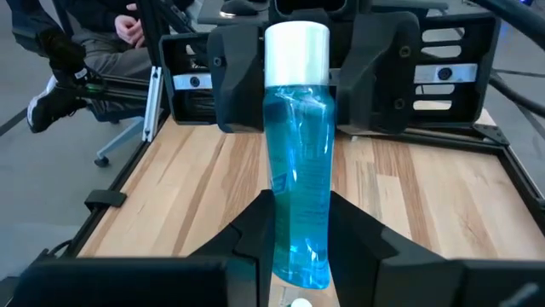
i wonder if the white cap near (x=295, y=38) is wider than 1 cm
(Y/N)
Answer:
Y.
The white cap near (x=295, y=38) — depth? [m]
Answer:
0.090 m.
